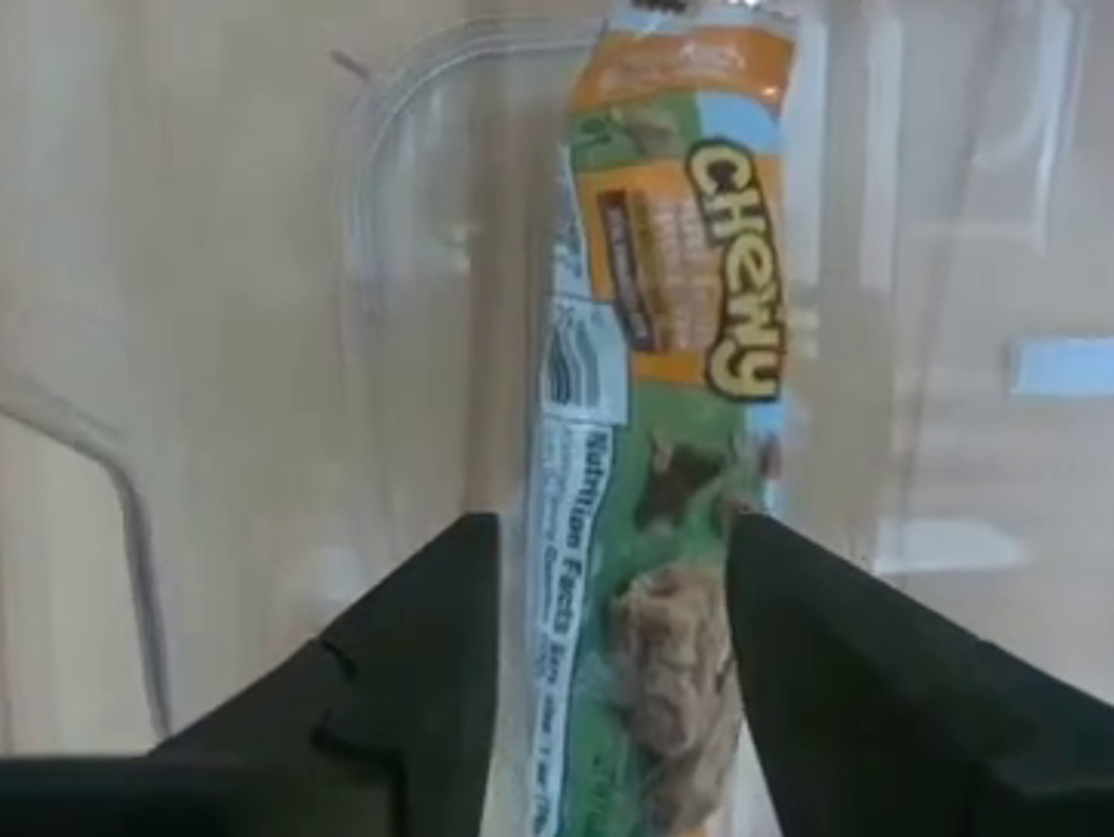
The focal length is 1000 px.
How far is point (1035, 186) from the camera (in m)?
0.157
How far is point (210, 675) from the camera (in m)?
0.171
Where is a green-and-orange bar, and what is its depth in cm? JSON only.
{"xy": [657, 376], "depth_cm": 14.6}
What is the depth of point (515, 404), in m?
0.163
